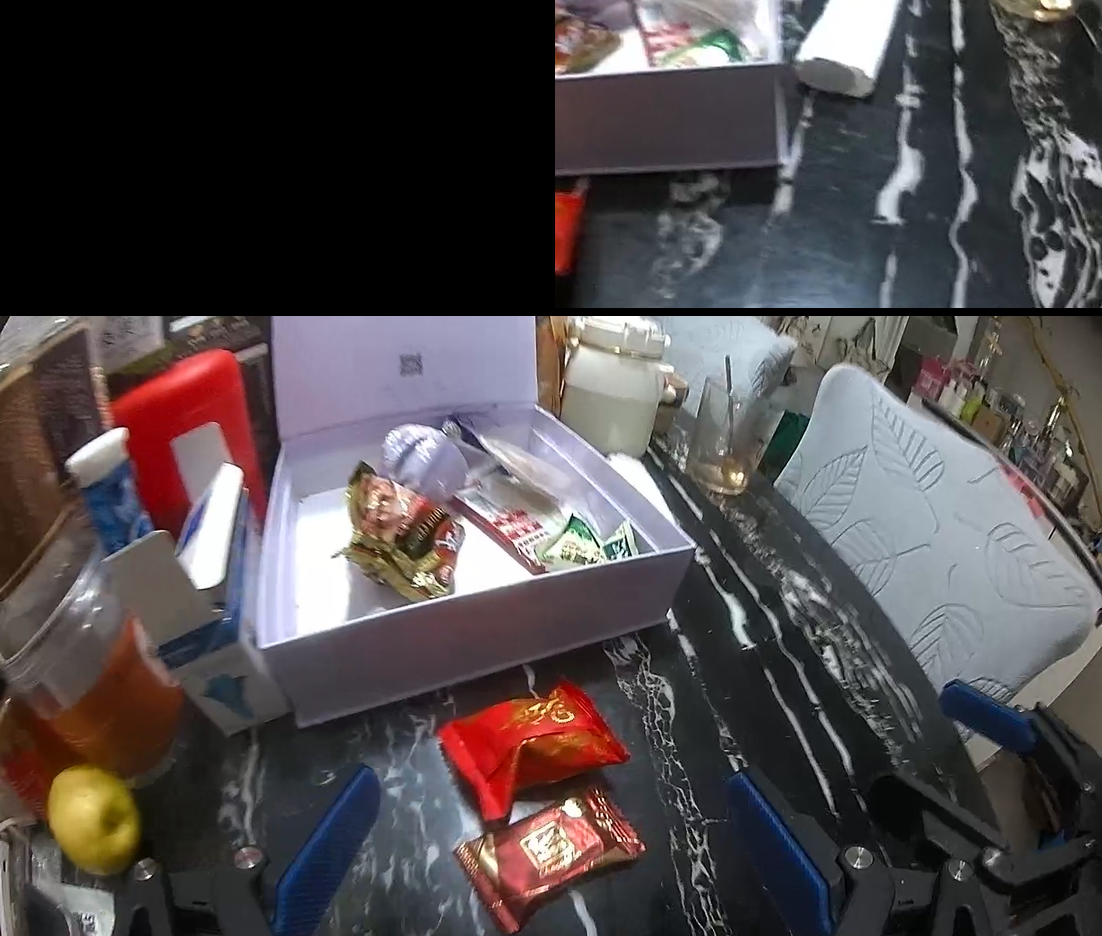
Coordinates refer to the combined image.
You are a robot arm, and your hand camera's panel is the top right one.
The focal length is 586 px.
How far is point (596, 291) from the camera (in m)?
0.232
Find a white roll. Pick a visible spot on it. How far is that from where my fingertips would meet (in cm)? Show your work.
Where the fingertips would meet: at (755, 302), depth ~ 12.9 cm
White roll: at (854, 29), depth ~ 33.2 cm
Ahead = object depth - fingertip depth = 33.2 - 12.9 = 20.3 cm
Right of the fingertips ~ 5.9 cm
Down from the fingertips ~ -10.0 cm
Total distance = sqrt(ahead**2 + right**2 + down**2) = sqrt(20.3**2 + 5.9**2 + (-10.0)**2) = 23.4 cm
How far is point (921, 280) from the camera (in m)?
0.227
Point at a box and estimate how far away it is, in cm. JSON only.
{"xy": [583, 119], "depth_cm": 26.2}
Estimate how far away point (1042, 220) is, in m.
0.244
